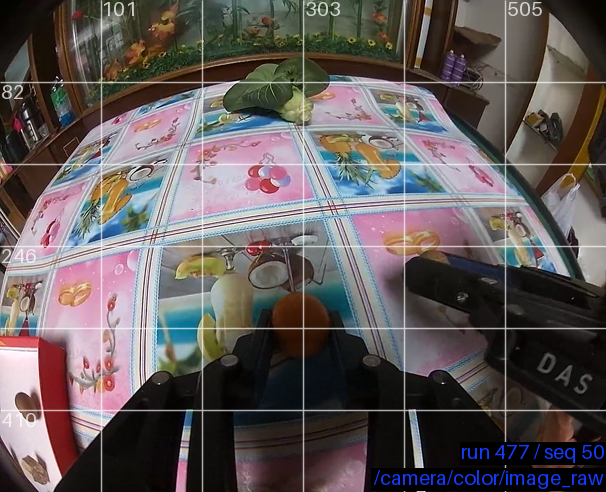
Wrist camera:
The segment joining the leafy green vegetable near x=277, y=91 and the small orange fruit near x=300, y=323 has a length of 268mm.
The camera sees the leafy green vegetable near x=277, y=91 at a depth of 234mm.
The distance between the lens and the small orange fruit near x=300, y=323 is 101mm.
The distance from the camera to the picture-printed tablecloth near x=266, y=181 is 197mm.
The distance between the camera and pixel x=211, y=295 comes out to 137mm.
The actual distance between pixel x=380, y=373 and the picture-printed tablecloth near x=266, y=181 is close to 175mm.
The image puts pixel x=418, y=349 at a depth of 122mm.
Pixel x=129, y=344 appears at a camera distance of 114mm.
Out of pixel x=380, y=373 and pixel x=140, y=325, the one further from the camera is pixel x=140, y=325.
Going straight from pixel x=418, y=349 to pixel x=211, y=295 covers 133mm.
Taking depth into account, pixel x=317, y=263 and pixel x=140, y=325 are 126mm apart.
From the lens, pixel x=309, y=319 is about 103mm away.
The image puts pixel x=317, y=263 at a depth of 152mm.
